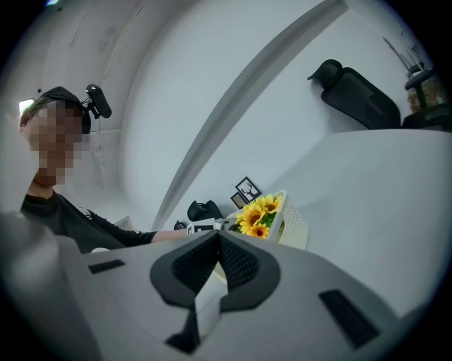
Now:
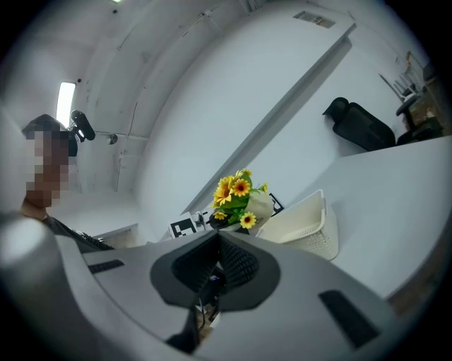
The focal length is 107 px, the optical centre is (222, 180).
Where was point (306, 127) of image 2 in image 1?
[287, 95]
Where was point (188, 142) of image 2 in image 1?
[154, 127]
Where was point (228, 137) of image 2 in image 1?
[191, 115]
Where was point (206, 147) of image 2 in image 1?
[171, 131]
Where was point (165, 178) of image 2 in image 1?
[141, 168]
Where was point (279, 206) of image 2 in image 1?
[256, 191]
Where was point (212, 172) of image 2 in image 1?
[180, 158]
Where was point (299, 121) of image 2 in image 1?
[278, 87]
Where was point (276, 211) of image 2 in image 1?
[253, 197]
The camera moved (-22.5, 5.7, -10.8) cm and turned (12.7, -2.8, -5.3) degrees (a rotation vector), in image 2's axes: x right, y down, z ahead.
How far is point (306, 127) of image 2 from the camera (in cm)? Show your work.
Same point in image 1: (287, 95)
Lens distortion: too large to triangulate
Depth by eye ≈ 75.6 cm
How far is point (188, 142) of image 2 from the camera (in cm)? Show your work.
Same point in image 1: (154, 127)
Lens distortion: too large to triangulate
Depth by eye ≈ 120.6 cm
